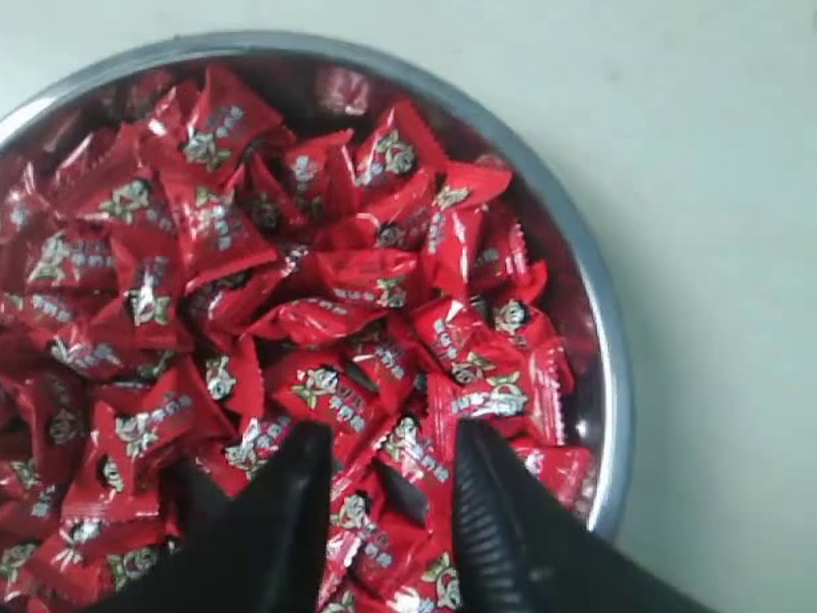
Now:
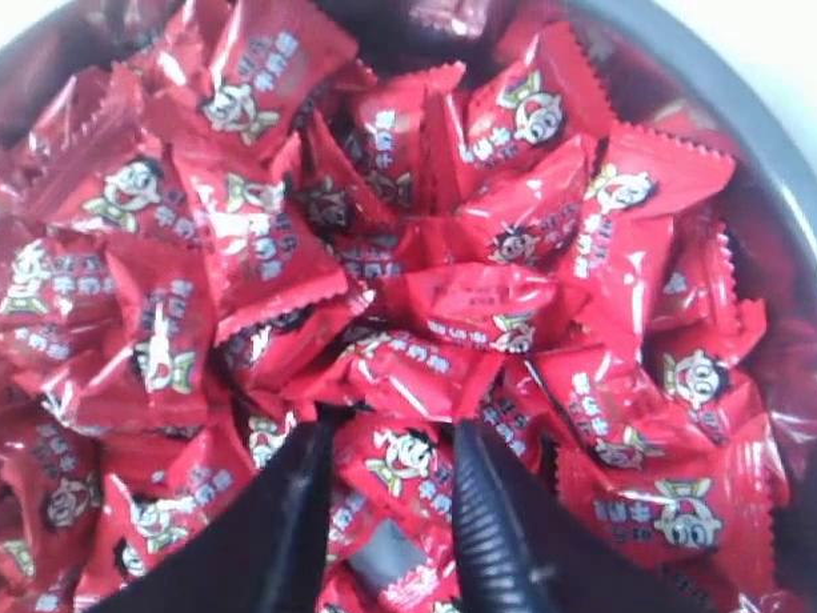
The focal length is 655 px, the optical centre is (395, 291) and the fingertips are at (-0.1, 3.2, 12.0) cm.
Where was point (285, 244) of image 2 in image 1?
[235, 226]
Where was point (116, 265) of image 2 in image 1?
[117, 244]
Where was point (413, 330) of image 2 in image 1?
[323, 294]
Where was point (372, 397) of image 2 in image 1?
[294, 332]
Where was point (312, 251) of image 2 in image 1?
[253, 233]
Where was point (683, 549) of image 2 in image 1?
[505, 418]
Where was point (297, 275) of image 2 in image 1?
[243, 247]
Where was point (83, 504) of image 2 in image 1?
[74, 432]
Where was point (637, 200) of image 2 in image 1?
[460, 200]
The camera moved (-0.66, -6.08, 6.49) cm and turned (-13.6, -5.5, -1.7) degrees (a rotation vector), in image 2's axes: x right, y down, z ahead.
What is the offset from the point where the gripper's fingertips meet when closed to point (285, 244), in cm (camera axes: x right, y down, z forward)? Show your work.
Same point in image 1: (235, 226)
Lens distortion: small
With the camera's turn undone = (235, 226) rotated by (13.6, 5.5, 1.7) degrees = (298, 61)
Shift in y = 61 - 244 = -183 px
Pixels from centre = 61 - 291 = -230 px
Depth = (focal length · move down - pixels from centre · move ahead) / shift = (655 · (-6.08) - (-230) · 6.49) / (-183) = (-3982.4 - (-1492.7)) / (-183) = -2489.7 / (-183) = 13.6 cm
Right of the camera = (x - centre x) · depth / focal length = (285 - 395) · 13.6 / 655 = -2.3 cm
Down from the camera = (y - centre y) · depth / focal length = (244 - 291) · 13.6 / 655 = -1.0 cm
From the fingertips = (right, down, depth) - fingertips = (-2.3, -1.0, 13.6) - (-0.1, 3.2, 12.0) = (-2.2, -4.2, 1.6) cm
Between the fingers? no
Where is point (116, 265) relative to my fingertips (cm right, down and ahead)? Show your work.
Same point in image 1: (117, 244)
Lens distortion: small
With the camera's turn undone = (117, 244) rotated by (13.6, 5.5, 1.7) degrees = (181, 79)
Shift in y = 79 - 265 = -186 px
Pixels from centre = 79 - 291 = -212 px
Depth = (focal length · move down - pixels from centre · move ahead) / shift = (655 · (-6.08) - (-212) · 6.49) / (-186) = (-3982.4 - (-1375.88)) / (-186) = -2606.52 / (-186) = 14.0 cm
Right of the camera = (x - centre x) · depth / focal length = (116 - 395) · 14.0 / 655 = -6.0 cm
Down from the camera = (y - centre y) · depth / focal length = (265 - 291) · 14.0 / 655 = -0.6 cm
From the fingertips = (right, down, depth) - fingertips = (-6.0, -0.6, 14.0) - (-0.1, 3.2, 12.0) = (-5.9, -3.8, 2.0) cm
Between the fingers? no
